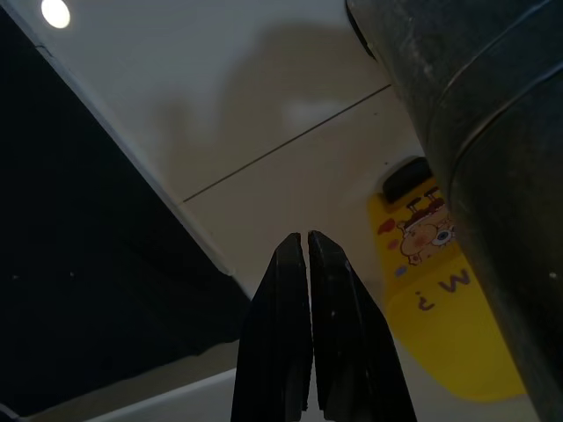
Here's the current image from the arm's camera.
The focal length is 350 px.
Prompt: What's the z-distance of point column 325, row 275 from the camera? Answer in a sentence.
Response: The camera depth at point column 325, row 275 is 8.2 centimeters.

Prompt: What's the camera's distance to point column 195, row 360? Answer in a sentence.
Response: The depth of point column 195, row 360 is 84.2 centimeters.

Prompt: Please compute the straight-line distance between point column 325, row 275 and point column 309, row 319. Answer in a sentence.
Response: Going straight from point column 325, row 275 to point column 309, row 319 covers 1.1 centimeters.

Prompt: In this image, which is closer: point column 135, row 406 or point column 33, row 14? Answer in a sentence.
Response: Of the two, point column 135, row 406 and point column 33, row 14, the one nearest the camera is point column 33, row 14.

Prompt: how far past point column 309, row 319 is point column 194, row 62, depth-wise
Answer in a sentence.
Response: The depth offset of point column 194, row 62 relative to point column 309, row 319 is 42.3 centimeters.

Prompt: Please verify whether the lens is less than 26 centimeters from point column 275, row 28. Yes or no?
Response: No

